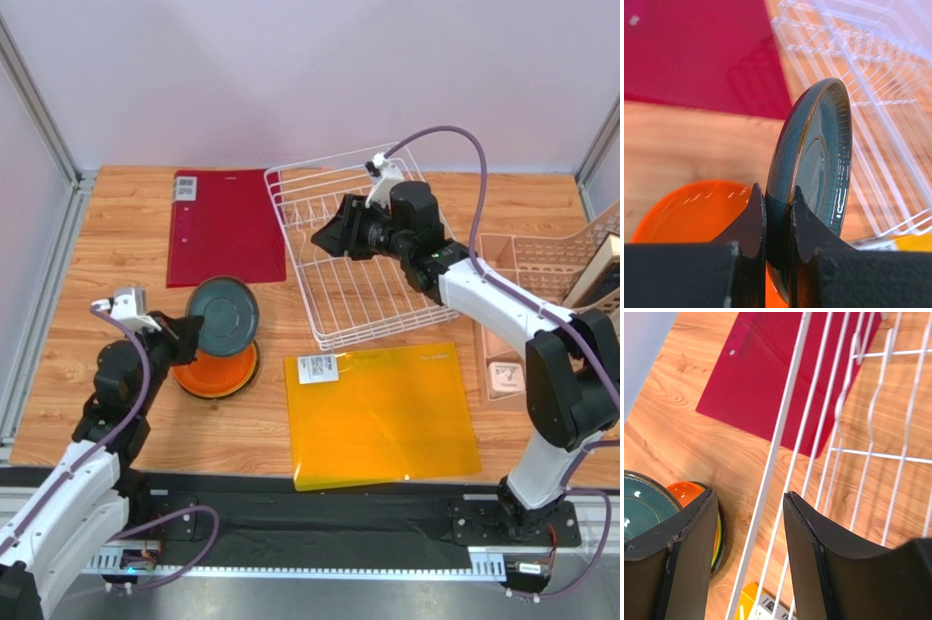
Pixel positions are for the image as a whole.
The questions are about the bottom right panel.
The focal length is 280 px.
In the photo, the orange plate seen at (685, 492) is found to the left of the gripper.
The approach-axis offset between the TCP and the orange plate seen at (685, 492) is 152 mm.
